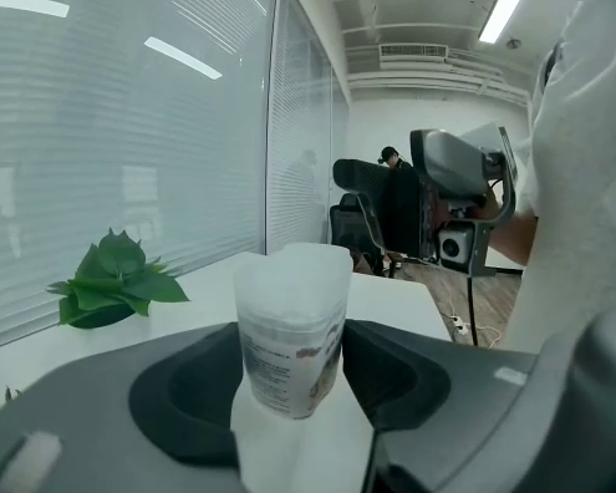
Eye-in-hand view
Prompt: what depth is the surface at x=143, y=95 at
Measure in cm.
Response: Close to 24.6 cm.

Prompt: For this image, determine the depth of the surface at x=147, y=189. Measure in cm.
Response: The camera is 32.9 cm from the surface at x=147, y=189.

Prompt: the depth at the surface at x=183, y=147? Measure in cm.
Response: The camera is 38.7 cm from the surface at x=183, y=147.

